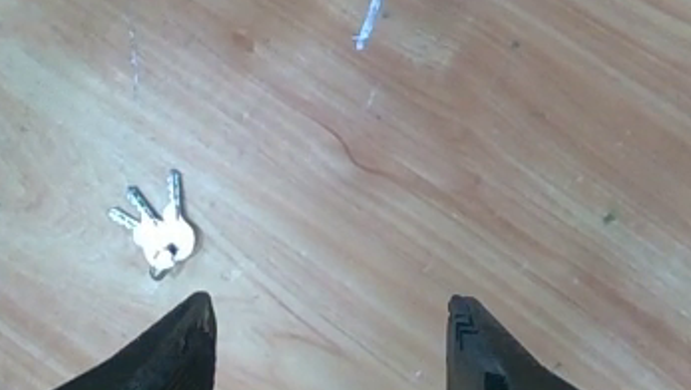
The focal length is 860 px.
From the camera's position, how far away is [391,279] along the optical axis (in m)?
0.303

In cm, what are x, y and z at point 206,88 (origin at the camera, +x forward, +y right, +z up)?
(31.3, -5.0, 3.9)

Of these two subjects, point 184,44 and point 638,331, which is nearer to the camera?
point 638,331

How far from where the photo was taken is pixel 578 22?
0.287m

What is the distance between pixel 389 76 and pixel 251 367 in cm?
11.7

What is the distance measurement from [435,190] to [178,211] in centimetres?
9.5

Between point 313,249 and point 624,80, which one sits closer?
point 624,80

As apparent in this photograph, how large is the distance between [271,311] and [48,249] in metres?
0.090

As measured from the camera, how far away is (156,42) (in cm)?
31.7

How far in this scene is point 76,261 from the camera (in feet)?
1.072

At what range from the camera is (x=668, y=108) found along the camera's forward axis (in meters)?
0.282

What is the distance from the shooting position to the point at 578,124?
0.946ft

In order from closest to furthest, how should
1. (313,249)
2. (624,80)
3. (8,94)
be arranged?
1. (624,80)
2. (313,249)
3. (8,94)

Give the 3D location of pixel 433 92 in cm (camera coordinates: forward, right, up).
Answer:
(29.7, 3.1, 3.6)

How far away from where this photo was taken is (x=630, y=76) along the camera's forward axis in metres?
0.284

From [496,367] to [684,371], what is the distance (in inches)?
8.13

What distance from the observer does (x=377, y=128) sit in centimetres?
30.2

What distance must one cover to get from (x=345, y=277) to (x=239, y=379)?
0.181ft

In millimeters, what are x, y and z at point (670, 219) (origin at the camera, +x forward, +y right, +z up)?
(284, 109, -8)

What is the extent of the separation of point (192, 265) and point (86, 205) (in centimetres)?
4.7

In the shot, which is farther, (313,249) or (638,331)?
(313,249)

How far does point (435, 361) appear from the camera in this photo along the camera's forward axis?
30.2 centimetres

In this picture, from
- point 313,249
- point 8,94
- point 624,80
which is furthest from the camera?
point 8,94
